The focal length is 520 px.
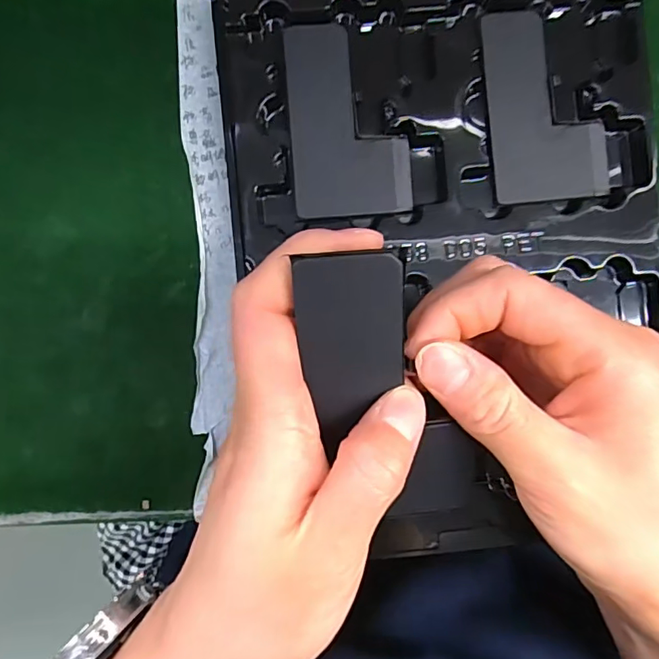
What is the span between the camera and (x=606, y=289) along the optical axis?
26.6 cm

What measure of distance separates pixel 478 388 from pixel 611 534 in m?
0.057

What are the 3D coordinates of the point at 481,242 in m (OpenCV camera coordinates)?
(0.074, -0.042, 0.254)

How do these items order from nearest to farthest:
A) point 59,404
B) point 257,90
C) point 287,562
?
point 287,562, point 257,90, point 59,404

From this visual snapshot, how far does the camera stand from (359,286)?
0.496 feet

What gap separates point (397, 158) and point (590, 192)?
99 millimetres

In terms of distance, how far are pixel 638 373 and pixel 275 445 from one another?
0.343ft

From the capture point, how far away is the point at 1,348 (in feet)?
0.938

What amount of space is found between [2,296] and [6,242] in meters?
0.030

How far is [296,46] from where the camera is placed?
0.849 ft

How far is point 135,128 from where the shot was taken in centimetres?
29.1

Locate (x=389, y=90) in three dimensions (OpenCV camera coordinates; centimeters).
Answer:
(3.0, -12.1, 26.4)

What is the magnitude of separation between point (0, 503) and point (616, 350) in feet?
1.007

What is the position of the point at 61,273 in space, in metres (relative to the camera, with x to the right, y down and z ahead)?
(-0.148, -0.031, 0.289)

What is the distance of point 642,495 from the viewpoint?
0.151m

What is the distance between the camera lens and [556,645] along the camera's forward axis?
280 millimetres

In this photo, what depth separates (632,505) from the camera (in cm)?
15.1

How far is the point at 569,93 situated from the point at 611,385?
7.12 inches

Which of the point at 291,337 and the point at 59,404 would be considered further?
the point at 59,404

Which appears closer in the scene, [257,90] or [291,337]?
[291,337]

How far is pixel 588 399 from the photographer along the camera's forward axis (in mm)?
155

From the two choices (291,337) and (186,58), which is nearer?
(291,337)

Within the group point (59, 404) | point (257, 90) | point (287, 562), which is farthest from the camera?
point (59, 404)
